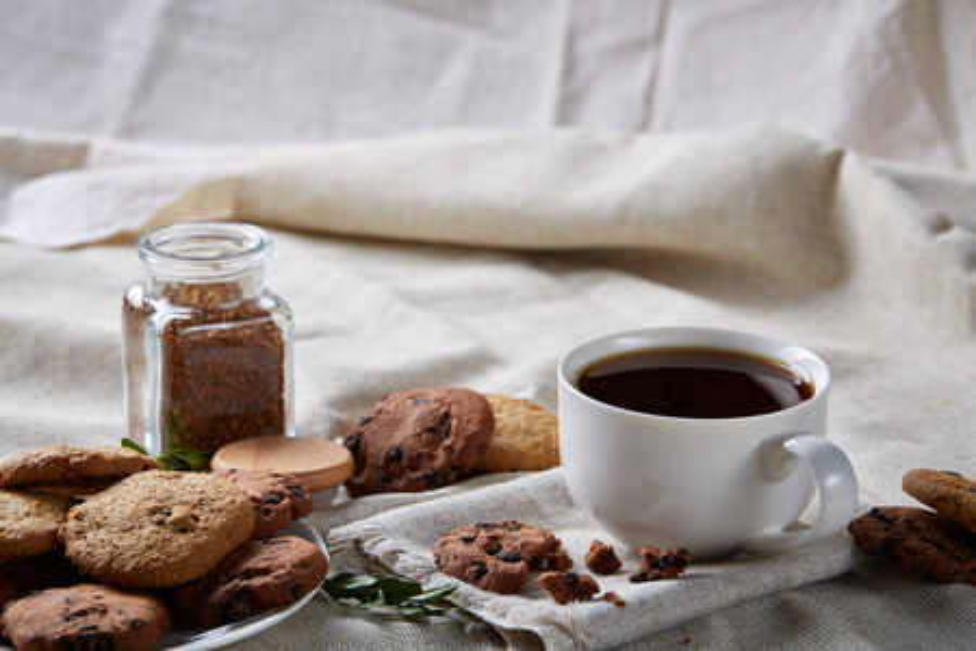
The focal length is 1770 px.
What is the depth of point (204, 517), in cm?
59.8
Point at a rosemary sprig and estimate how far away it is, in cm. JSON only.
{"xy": [391, 593], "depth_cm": 63.1}
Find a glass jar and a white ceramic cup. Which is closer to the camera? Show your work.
Glass jar: pixel (207, 341), depth ≈ 71.7 cm
White ceramic cup: pixel (703, 458), depth ≈ 60.7 cm
Depths: 60.7 < 71.7
Closer: white ceramic cup
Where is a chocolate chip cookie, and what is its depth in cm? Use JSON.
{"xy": [157, 528], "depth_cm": 59.1}
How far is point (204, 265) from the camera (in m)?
0.719
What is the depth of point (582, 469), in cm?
63.6
